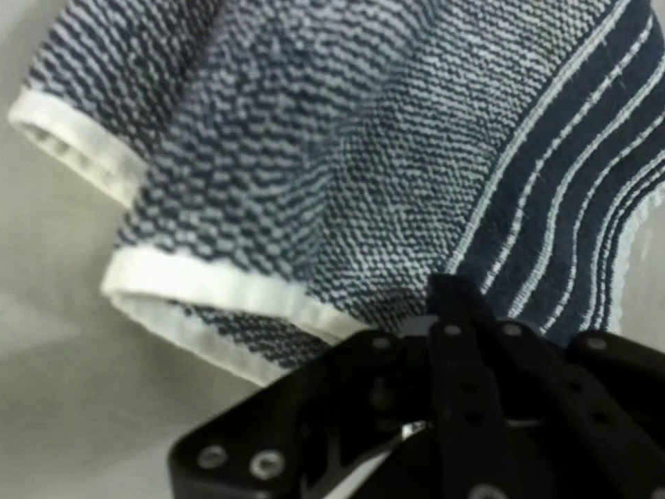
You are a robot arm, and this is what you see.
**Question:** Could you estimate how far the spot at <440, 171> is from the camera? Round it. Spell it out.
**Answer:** Eighteen centimetres.

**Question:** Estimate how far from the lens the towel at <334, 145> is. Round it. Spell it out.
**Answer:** Fourteen centimetres.

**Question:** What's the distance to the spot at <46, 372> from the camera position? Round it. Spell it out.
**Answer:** Fourteen centimetres.

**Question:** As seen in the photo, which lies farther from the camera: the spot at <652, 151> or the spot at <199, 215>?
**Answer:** The spot at <652, 151>.

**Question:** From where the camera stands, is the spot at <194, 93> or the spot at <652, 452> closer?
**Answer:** The spot at <652, 452>.

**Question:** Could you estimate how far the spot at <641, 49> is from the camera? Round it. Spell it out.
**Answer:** Twenty-one centimetres.

